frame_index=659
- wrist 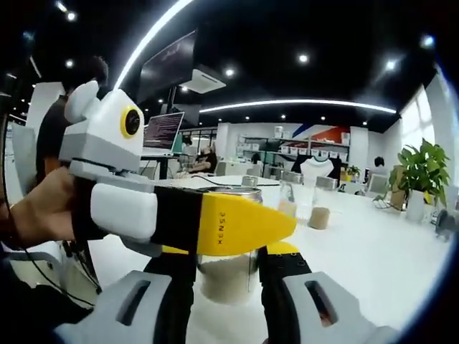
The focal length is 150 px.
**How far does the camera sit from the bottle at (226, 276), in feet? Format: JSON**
{"result_ft": 0.3}

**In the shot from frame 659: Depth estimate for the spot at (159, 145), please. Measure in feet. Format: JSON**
{"result_ft": 2.6}

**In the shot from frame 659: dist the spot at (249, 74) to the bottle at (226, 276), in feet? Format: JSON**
{"result_ft": 12.0}

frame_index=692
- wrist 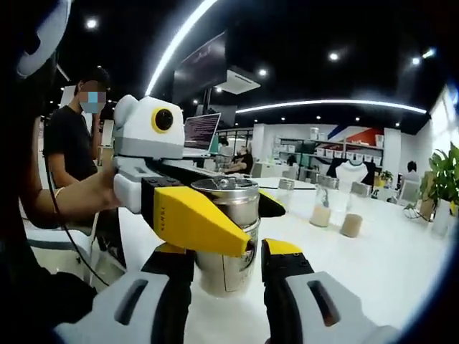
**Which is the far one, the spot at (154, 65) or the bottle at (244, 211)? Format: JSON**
{"result": "spot at (154, 65)"}

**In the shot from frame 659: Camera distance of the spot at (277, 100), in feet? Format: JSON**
{"result_ft": 11.7}

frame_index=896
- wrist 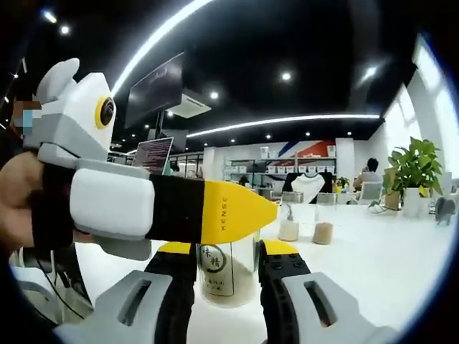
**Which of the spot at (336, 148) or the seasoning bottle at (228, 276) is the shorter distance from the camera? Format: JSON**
{"result": "seasoning bottle at (228, 276)"}

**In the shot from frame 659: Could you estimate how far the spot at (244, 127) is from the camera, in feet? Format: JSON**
{"result_ft": 18.6}

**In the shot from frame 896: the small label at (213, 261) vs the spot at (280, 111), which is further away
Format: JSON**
{"result": "spot at (280, 111)"}

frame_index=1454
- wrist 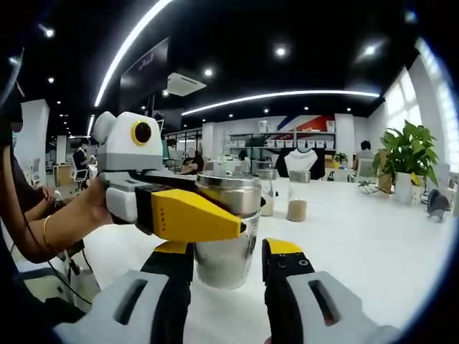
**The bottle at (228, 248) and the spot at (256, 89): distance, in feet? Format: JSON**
{"result_ft": 14.6}

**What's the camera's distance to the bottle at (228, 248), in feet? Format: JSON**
{"result_ft": 0.3}

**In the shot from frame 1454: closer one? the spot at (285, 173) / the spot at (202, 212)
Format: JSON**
{"result": "spot at (202, 212)"}

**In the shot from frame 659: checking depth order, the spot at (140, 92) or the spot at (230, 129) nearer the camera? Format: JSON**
{"result": "spot at (140, 92)"}

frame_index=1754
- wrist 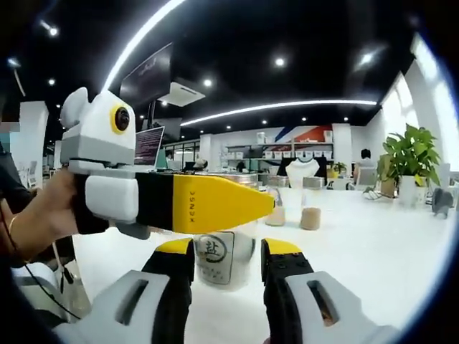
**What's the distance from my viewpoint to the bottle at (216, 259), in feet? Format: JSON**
{"result_ft": 0.3}

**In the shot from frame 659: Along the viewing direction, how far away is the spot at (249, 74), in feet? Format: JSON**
{"result_ft": 9.6}

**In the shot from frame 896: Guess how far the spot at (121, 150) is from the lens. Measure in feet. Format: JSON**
{"result_ft": 16.4}

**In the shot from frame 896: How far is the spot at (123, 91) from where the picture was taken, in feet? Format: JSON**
{"result_ft": 8.2}

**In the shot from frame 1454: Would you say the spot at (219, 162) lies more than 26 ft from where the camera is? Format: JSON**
{"result": false}

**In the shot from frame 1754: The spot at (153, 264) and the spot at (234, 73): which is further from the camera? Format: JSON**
{"result": "spot at (234, 73)"}

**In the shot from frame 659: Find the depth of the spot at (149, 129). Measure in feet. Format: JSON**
{"result_ft": 2.9}

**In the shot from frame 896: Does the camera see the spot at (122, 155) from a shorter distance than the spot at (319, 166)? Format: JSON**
{"result": false}

